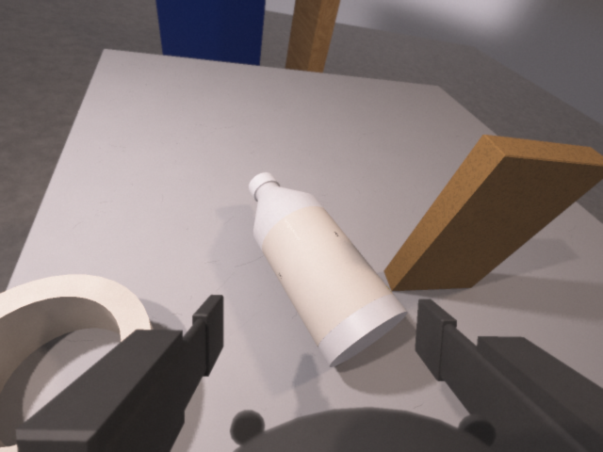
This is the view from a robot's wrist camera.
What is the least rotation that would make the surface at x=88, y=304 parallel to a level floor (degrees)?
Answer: about 90°
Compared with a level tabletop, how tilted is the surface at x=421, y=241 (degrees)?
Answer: about 90°
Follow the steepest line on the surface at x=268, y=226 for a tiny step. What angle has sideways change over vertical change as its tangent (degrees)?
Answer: about 31°
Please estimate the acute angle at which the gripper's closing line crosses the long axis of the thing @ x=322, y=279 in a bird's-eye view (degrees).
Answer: about 59°
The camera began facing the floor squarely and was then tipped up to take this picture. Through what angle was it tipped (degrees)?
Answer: about 44°
